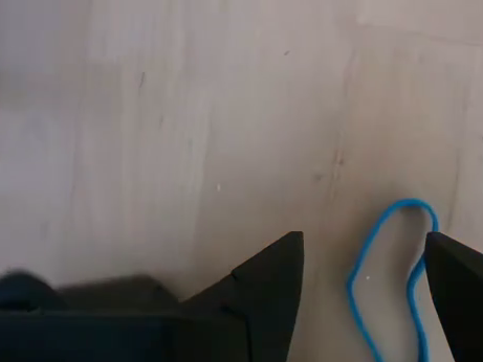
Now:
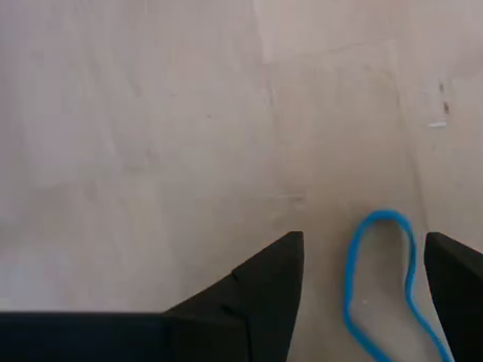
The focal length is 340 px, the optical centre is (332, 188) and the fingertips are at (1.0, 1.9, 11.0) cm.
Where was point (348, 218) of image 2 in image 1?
[381, 196]
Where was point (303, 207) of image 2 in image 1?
[343, 172]
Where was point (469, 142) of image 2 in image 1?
out of view
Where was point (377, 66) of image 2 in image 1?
[459, 67]
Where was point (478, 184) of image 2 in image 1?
out of view
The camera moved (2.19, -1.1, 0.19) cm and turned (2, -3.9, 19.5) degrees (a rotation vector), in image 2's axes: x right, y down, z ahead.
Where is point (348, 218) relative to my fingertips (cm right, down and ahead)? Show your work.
Same point in image 1: (381, 196)
Lens distortion: small
Corrected for the turn = (381, 196) rotated by (-2, 3.9, -19.5) degrees = (406, 187)
Shift in x = 406 - 348 = 58 px
Pixels from centre = 406 - 332 = 74 px
Depth = (focal length × move right - pixels from centre × move ahead) / shift = (340 × 2.19 - 74 × 0.19) / 58 = (744.6 - 14.06) / 58 = 730.54 / 58 = 12.6 cm
Right of the camera = (x - centre x) × depth / focal length = (348 - 332) × 12.6 / 340 = 0.6 cm
Down from the camera = (y - centre y) × depth / focal length = (218 - 188) × 12.6 / 340 = 1.1 cm
From the fingertips = (right, down, depth) - fingertips = (0.6, 1.1, 12.6) - (1.0, 1.9, 11.0) = (-0.4, -0.8, 1.6) cm
Between the fingers? no
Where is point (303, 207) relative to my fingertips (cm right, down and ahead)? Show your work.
Same point in image 1: (343, 172)
Lens distortion: small
Corrected for the turn = (343, 172) rotated by (-2, 3.9, -19.5) degrees = (362, 177)
Shift in x = 362 - 303 = 59 px
Pixels from centre = 362 - 332 = 30 px
Depth = (focal length × move right - pixels from centre × move ahead) / shift = (340 × 2.19 - 30 × 0.19) / 59 = (744.6 - 5.7) / 59 = 738.9 / 59 = 12.5 cm
Right of the camera = (x - centre x) × depth / focal length = (303 - 332) × 12.5 / 340 = -1.1 cm
Down from the camera = (y - centre y) × depth / focal length = (207 - 188) × 12.5 / 340 = 0.7 cm
From the fingertips = (right, down, depth) - fingertips = (-1.1, 0.7, 12.5) - (1.0, 1.9, 11.0) = (-2.1, -1.2, 1.5) cm
Between the fingers? no
